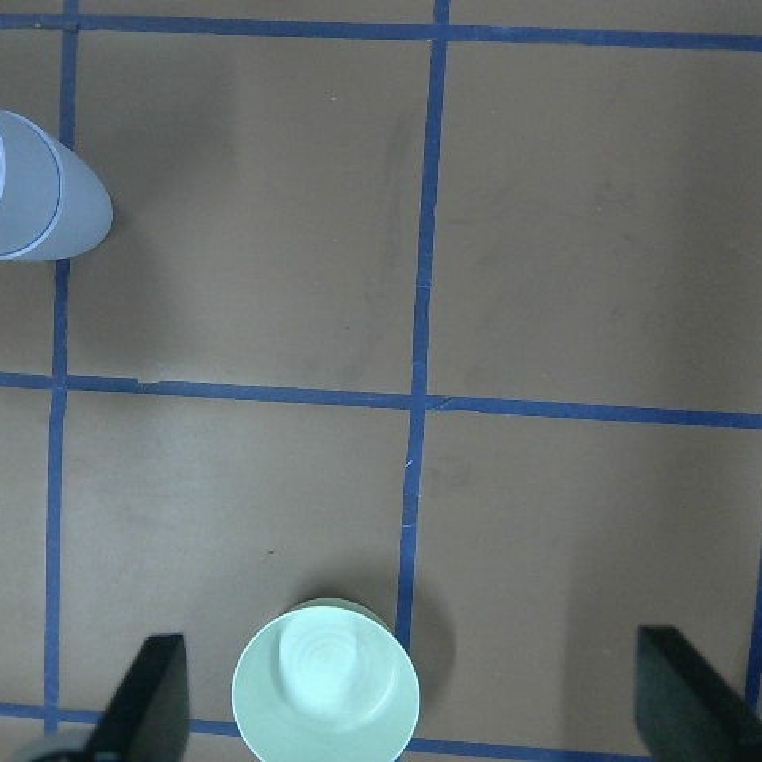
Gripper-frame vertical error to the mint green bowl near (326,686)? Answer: You'd move 19.1 cm down.
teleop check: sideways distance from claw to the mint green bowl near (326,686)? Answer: Close to 3.1 cm left.
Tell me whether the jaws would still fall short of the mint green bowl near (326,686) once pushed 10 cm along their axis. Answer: yes
